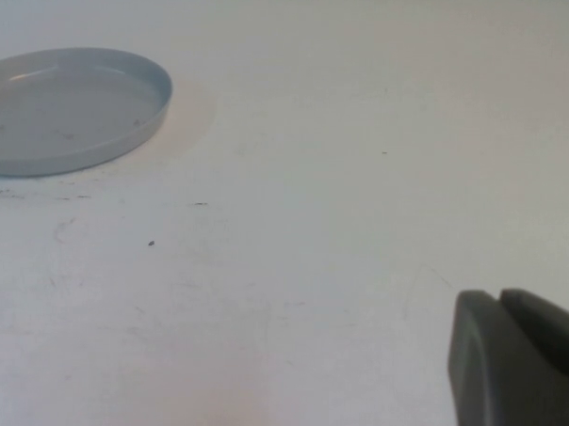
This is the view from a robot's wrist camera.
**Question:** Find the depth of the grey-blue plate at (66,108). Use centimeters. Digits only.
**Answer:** 46.1

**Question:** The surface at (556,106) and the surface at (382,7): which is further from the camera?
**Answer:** surface at (382,7)

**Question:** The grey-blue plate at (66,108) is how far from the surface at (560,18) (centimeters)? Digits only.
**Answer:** 57.4

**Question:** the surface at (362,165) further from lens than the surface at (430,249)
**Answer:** Yes

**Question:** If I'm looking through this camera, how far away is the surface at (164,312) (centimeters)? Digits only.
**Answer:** 30.1

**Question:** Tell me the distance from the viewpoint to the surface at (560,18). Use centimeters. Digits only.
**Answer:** 69.0

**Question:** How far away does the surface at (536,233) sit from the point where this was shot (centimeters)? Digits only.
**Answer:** 36.7

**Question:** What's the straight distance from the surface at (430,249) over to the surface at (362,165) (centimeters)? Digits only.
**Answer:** 9.6

